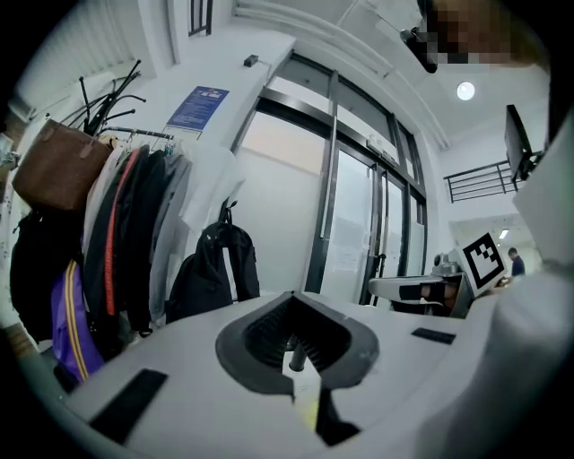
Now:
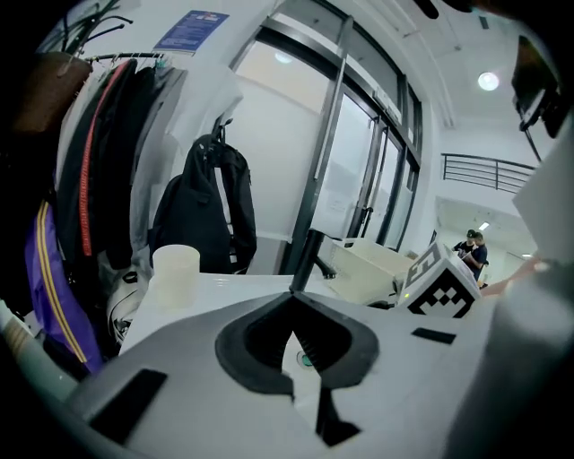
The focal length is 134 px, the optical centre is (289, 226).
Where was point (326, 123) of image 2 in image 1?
[326, 182]
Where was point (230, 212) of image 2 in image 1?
[236, 290]
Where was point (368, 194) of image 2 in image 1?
[377, 241]
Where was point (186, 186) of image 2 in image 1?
[196, 273]
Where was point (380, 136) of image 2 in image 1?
[380, 182]
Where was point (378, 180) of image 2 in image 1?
[385, 225]
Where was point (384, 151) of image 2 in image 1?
[386, 194]
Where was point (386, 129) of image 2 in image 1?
[384, 173]
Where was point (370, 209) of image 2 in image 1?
[383, 255]
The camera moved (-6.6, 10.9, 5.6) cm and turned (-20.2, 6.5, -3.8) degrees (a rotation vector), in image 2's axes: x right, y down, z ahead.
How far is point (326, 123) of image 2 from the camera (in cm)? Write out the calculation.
In image 1: (326, 182)
Lens distortion: too large to triangulate
Estimated depth ≈ 102.6 cm
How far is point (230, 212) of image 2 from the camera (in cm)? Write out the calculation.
In image 1: (236, 290)
Lens distortion: too large to triangulate
Estimated depth ≈ 45.9 cm
